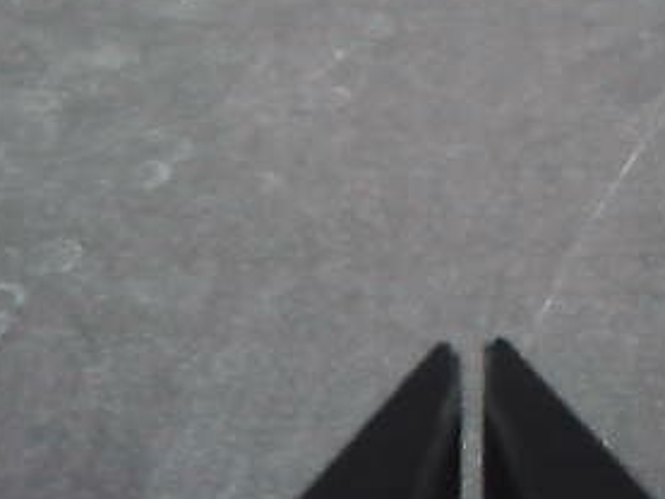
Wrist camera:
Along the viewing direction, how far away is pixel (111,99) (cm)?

about 39.1 cm

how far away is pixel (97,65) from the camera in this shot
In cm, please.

about 40.9 cm

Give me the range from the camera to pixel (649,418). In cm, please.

about 26.8 cm

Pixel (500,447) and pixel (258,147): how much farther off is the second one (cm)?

about 26.6 cm

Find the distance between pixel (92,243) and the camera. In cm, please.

about 33.1 cm

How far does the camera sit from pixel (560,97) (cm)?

about 38.1 cm

